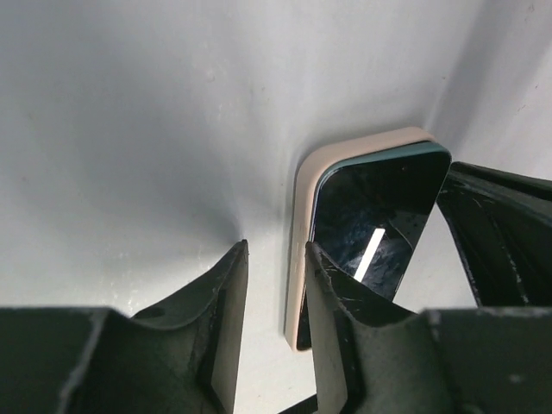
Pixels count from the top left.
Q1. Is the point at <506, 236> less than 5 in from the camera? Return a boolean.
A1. false

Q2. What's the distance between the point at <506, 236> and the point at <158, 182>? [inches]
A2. 6.2 in

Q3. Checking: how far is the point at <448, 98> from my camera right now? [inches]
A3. 6.6 in

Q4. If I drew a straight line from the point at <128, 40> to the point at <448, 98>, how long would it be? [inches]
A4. 5.9 in

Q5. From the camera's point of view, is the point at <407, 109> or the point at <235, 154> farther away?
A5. the point at <407, 109>

